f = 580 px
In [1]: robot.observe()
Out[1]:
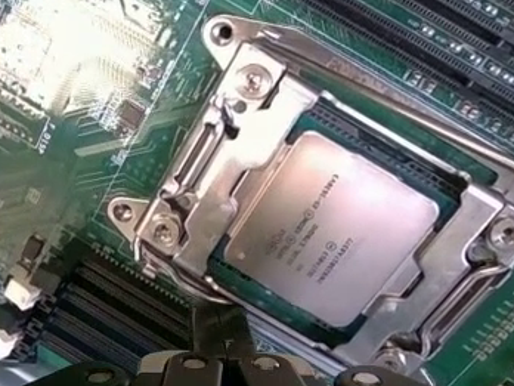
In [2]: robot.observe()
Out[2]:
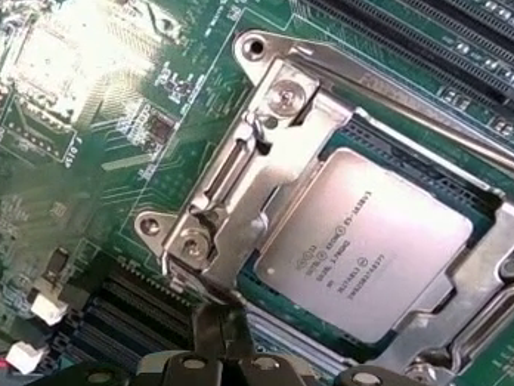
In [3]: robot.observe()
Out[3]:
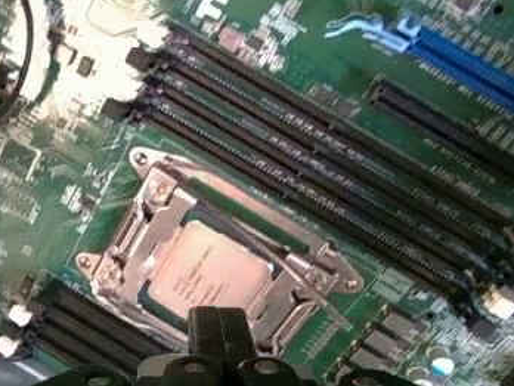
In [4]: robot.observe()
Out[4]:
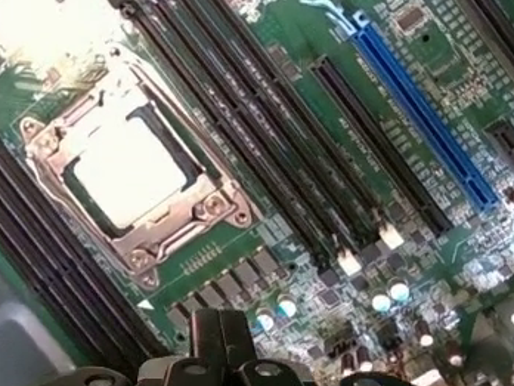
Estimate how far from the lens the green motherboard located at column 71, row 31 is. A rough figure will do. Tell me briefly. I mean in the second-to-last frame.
Around 207 millimeters.
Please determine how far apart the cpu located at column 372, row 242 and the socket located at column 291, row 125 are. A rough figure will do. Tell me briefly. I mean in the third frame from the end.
Roughly 35 millimeters.
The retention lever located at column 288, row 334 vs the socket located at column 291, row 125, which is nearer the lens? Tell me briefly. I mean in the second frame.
Looks like the socket.
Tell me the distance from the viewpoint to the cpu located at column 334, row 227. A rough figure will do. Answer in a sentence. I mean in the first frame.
It's about 147 millimeters away.
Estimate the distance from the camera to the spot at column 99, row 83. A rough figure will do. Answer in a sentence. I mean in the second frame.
That's 148 millimeters.
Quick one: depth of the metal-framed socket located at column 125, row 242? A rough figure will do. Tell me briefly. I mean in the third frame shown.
Depth: 231 millimeters.
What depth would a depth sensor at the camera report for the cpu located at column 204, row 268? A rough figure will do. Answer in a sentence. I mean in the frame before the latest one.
The cpu located at column 204, row 268 sits about 230 millimeters away.
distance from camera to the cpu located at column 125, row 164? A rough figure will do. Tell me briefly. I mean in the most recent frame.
260 millimeters from the camera.
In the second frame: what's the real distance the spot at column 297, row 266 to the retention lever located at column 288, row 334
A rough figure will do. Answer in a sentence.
It comes to 23 millimeters.
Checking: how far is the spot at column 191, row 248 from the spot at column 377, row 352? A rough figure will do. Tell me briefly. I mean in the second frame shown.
Roughly 56 millimeters.
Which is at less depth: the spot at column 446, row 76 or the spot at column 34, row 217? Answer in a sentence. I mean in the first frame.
I'd say the spot at column 446, row 76.
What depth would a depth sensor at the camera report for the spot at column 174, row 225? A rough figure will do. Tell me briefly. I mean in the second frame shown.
Close to 156 millimeters.
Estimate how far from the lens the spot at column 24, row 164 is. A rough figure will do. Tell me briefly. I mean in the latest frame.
271 millimeters, roughly.
